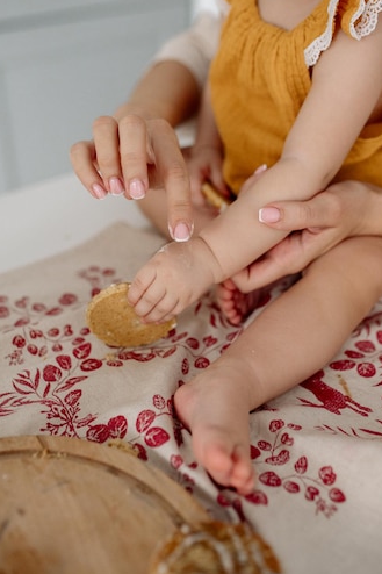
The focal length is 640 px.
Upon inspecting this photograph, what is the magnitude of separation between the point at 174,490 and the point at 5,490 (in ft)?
0.38

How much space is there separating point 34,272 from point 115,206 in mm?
161

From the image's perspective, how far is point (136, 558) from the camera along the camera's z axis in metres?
0.40

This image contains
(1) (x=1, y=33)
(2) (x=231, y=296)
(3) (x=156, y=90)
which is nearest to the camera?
(2) (x=231, y=296)

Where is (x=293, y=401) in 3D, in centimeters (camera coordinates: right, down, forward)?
(9, 10, 54)

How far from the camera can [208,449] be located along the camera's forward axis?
45cm

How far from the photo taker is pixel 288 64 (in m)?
0.60

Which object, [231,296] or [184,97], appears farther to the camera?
[184,97]

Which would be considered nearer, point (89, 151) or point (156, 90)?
point (89, 151)

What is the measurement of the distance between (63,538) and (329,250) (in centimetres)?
35

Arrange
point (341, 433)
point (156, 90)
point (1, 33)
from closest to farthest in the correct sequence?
1. point (341, 433)
2. point (156, 90)
3. point (1, 33)

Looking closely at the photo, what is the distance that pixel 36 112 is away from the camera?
4.62ft

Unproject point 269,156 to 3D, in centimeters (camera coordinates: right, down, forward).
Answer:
(9, -14, 70)

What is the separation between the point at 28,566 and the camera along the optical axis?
1.31 feet

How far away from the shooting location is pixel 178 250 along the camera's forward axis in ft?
1.81

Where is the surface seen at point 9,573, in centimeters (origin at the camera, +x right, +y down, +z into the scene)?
(-11, 17, 39)

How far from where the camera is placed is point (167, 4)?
1464 millimetres

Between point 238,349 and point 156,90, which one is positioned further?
point 156,90

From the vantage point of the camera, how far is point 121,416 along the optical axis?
50 centimetres

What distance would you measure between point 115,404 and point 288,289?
7.7 inches

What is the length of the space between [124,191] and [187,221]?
58 millimetres

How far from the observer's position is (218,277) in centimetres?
57

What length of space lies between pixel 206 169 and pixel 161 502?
427 millimetres
